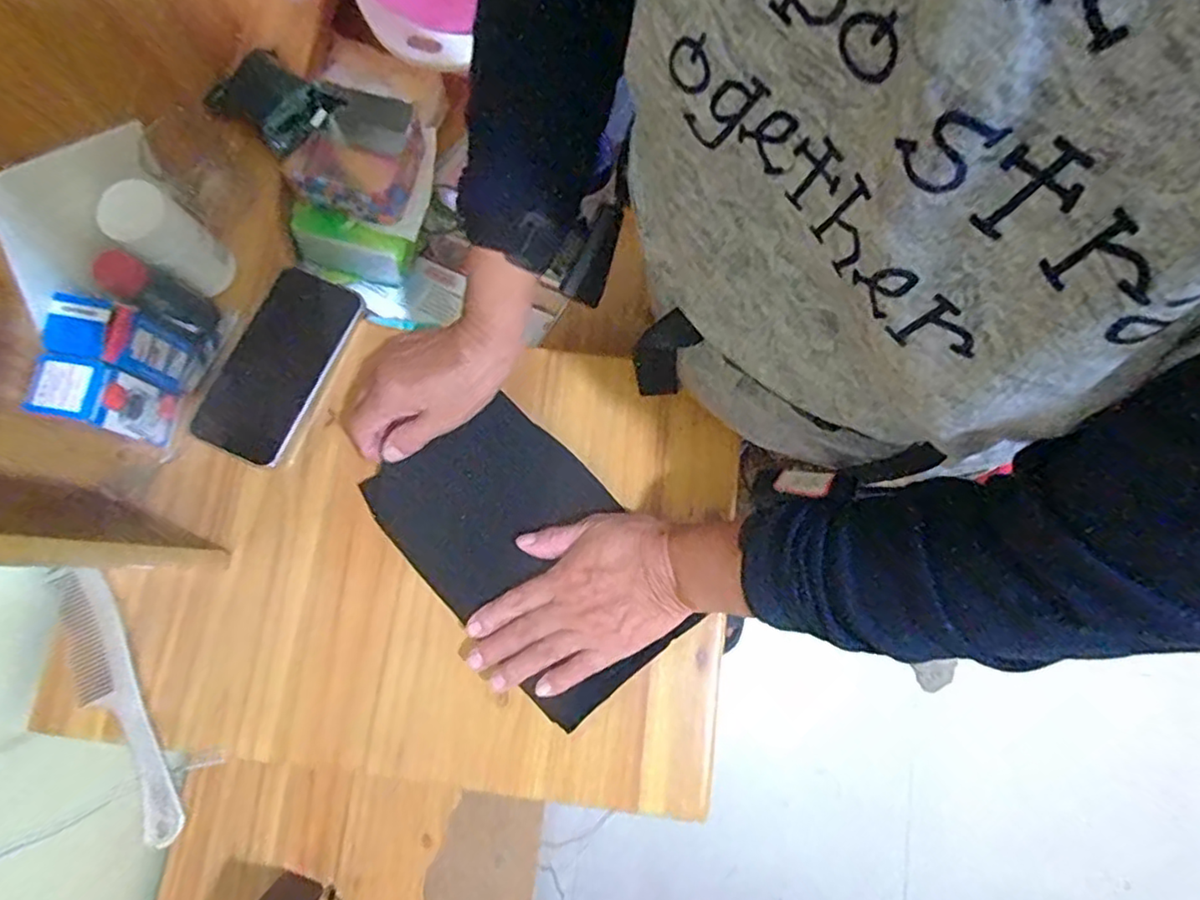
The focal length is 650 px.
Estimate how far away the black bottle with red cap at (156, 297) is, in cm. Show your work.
Endpoints: (93, 261), (220, 324)
Physical span ≈ 10.8 cm
Apparent span = √((220 − 93)² + (324 − 261)²) = 142 px
Distance = focal length × physical span / apparent span = 650 × 10.8 / 142 = 49.4 cm
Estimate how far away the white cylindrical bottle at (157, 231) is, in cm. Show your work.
Endpoints: (102, 191), (233, 279)
Physical span ≈ 12.2 cm
Apparent span = √((233 − 102)² + (279 − 191)²) = 158 px
Distance = focal length × physical span / apparent span = 650 × 12.2 / 158 = 50.2 cm
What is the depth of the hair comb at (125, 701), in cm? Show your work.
Endpoints: (70, 568), (164, 849)
Physical span ≈ 22.0 cm
Apparent span = √((164 − 70)² + (849 − 568)²) = 296 px
Distance = focal length × physical span / apparent span = 650 × 22.0 / 296 = 48.3 cm
